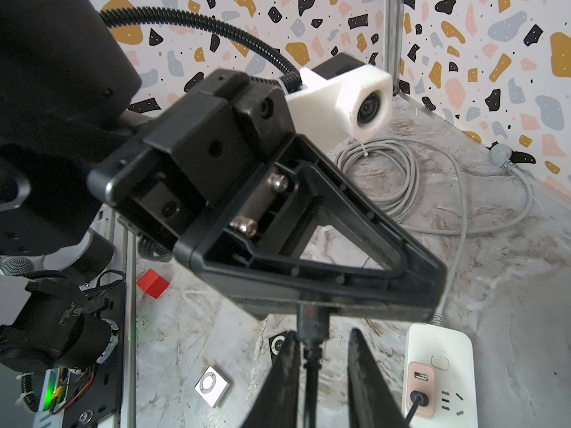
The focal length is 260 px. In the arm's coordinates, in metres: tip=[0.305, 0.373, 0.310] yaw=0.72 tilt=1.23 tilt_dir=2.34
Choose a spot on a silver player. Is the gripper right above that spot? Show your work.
Silver player: pixel (211, 386)
Where the gripper would land: (325, 343)
Offset right in the image: about -0.191 m
Offset up in the image: about 0.034 m (measured in the arm's xy plane; from this camera angle, the point appears below the landing spot)
Image right, in the arm's axes = (cos(yaw), sin(yaw)) = (cos(0.72), sin(0.72)) = (0.752, 0.659)
Image up, in the arm's axes = (-sin(yaw), cos(yaw)) = (-0.659, 0.752)
Move = offset right * image right + offset up * image up = -0.191 * (0.752, 0.659) + 0.034 * (-0.659, 0.752) = (-0.166, -0.100) m
Target = tip + move = (0.305, 0.373) + (-0.166, -0.100) = (0.139, 0.273) m
Length of the move = sqrt((-0.166)^2 + (-0.100)^2) = 0.194 m
Lined up (within 0.02 m)? 0.194 >= 0.02, so no
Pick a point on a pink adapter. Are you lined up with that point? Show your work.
Pink adapter: pixel (422, 384)
Where the gripper would land: (325, 343)
Offset right in the image: about 0.068 m
Offset up in the image: about 0.021 m (measured in the arm's xy plane; from this camera angle, the point appears below the landing spot)
Image right, in the arm's axes = (cos(yaw), sin(yaw)) = (cos(0.72), sin(0.72)) = (0.752, 0.659)
Image up, in the arm's axes = (-sin(yaw), cos(yaw)) = (-0.659, 0.752)
Move = offset right * image right + offset up * image up = 0.068 * (0.752, 0.659) + 0.021 * (-0.659, 0.752) = (0.037, 0.061) m
Target = tip + move = (0.305, 0.373) + (0.037, 0.061) = (0.342, 0.434) m
Length of the move = sqrt(0.037^2 + 0.061^2) = 0.071 m
Lined up (within 0.02 m)? 0.071 >= 0.02, so no
